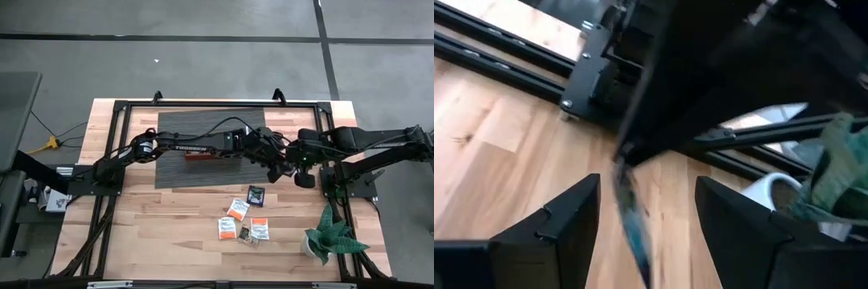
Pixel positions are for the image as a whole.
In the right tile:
the black frame rail at (471, 53) offset from gripper (L/R) ... Left 0.198 m
the black frame rail at (471, 53) forward distance from tips along the tool axis ... 0.233 m
